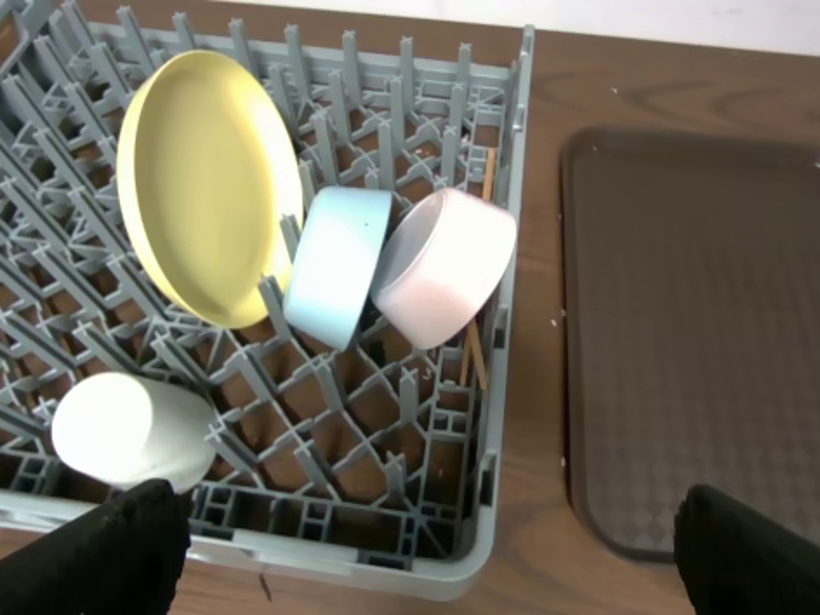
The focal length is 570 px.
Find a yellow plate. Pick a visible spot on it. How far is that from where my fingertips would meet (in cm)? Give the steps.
Where the fingertips would meet: at (424, 513), depth ≈ 9.5 cm
Yellow plate: at (207, 165), depth ≈ 39.0 cm
Forward = object depth - fingertip depth = 39.0 - 9.5 = 29.5 cm
Right of the fingertips ≈ -15.4 cm
Down from the fingertips ≈ -13.6 cm
Straight-line distance = sqrt(forward^2 + right^2 + down^2) = sqrt(29.5^2 + (-15.4)^2 + (-13.6)^2) = 35.9 cm
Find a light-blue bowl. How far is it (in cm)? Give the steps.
Position in the image: (350, 211)
Opposite edges: (313, 336), (356, 190)
Apparent span = sqrt((356 - 313)^2 + (336 - 190)^2) = 152 px
True span ≈ 9.9 cm
Depth = focal length * true span / apparent span = 570 * 9.9 / 152 = 37.1 cm
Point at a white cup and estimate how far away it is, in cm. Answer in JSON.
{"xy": [131, 424], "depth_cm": 31.9}
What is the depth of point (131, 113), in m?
0.31
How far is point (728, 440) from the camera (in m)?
0.42
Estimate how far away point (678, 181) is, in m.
0.55
